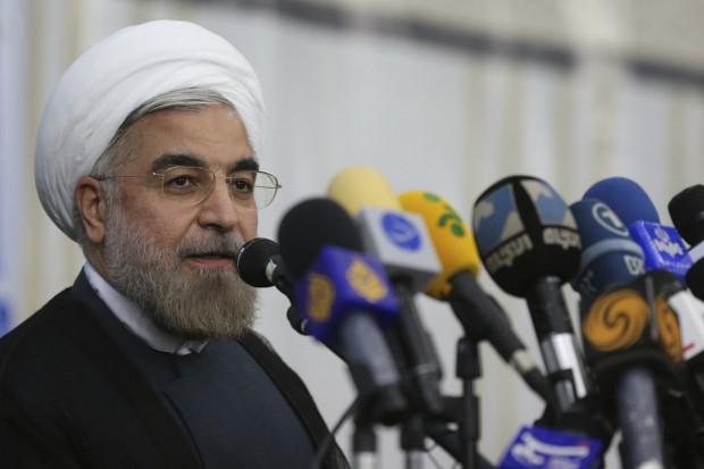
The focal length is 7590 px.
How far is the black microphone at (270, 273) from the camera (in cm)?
641.1
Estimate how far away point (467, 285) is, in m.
6.232
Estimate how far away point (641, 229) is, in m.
6.342
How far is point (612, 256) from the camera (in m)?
6.260
